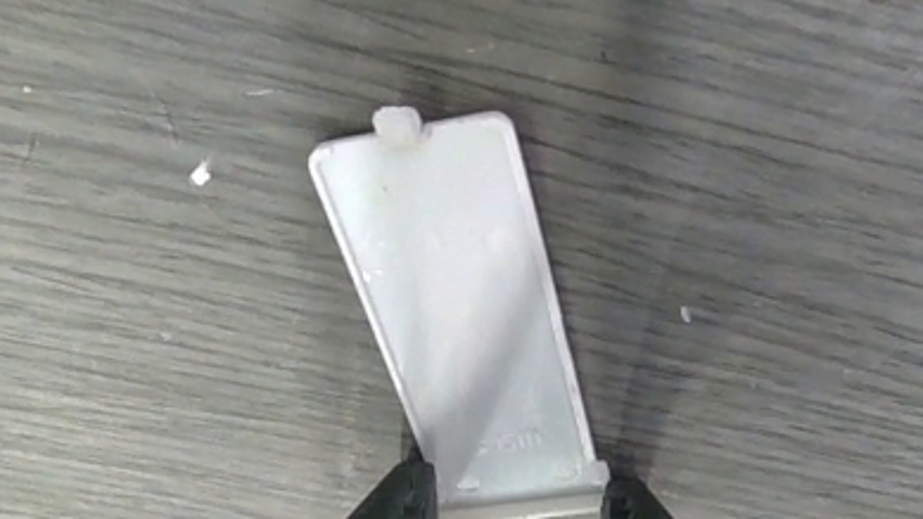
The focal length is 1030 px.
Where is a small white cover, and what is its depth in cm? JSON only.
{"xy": [425, 195], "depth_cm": 12.0}
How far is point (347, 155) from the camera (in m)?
0.117
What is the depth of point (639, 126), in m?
0.114
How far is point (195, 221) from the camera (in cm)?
12.4
